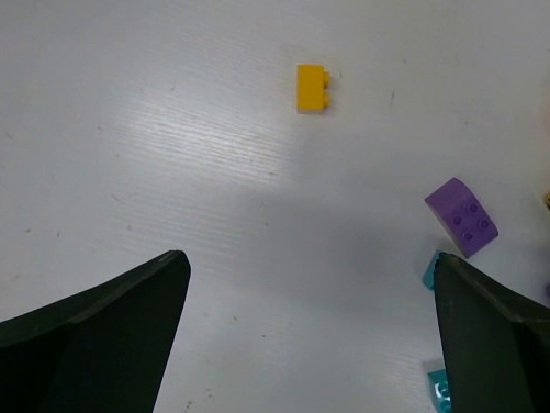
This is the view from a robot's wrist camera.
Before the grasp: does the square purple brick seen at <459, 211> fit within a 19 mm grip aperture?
no
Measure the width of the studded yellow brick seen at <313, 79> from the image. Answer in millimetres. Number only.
20
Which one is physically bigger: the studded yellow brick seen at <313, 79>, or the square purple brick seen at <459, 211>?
square purple brick
